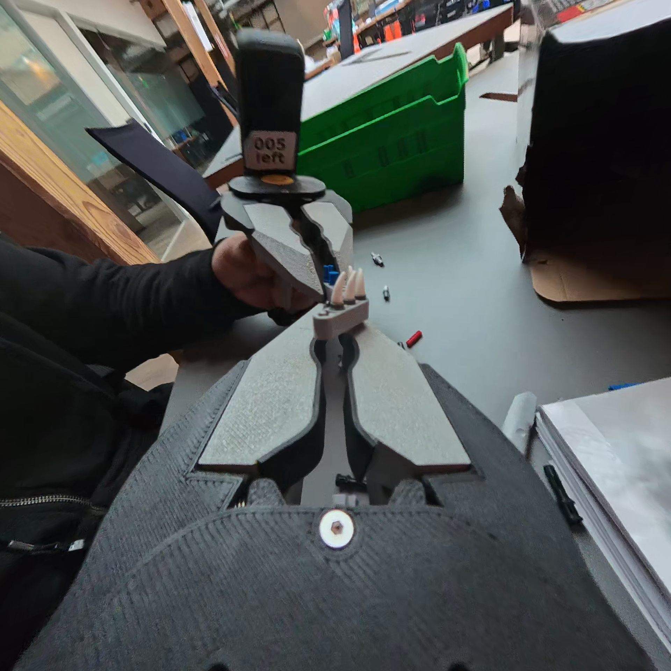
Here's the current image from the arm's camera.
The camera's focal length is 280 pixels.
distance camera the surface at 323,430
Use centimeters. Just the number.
8.0
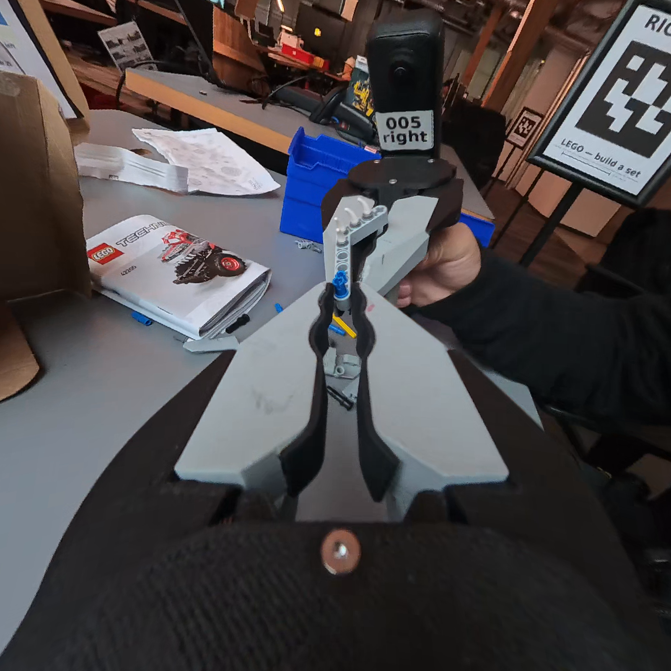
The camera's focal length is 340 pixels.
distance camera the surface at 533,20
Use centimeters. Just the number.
269.1
